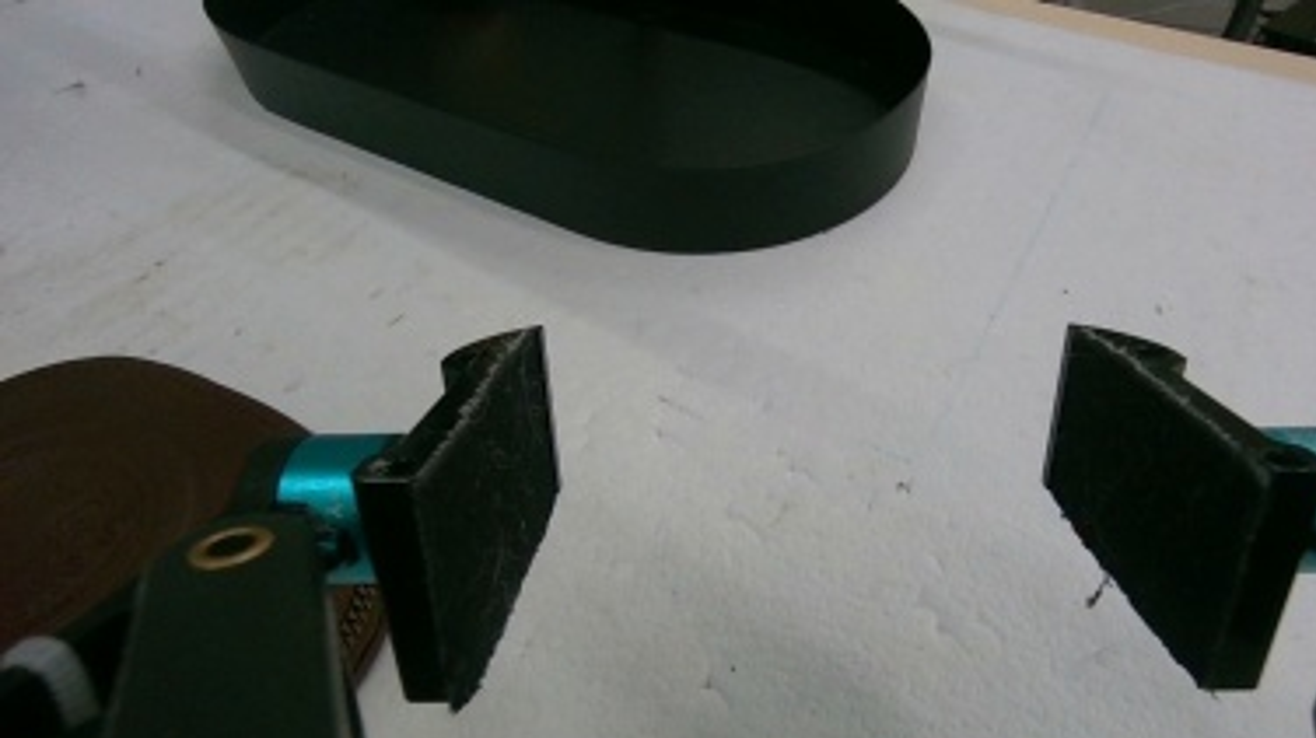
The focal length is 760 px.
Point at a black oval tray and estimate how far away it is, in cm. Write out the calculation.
Pixel: (684, 127)
Edge pixels: (313, 125), (915, 125)
Size in the image = 915 − 313 = 602 px
Actual size ≈ 21.5 cm
Distance from the camera = focal length × actual size ÷ size in the image = 760 × 21.5 ÷ 602 = 27.1 cm
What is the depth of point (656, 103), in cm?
29.0
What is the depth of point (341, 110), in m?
0.264
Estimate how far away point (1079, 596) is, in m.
0.158
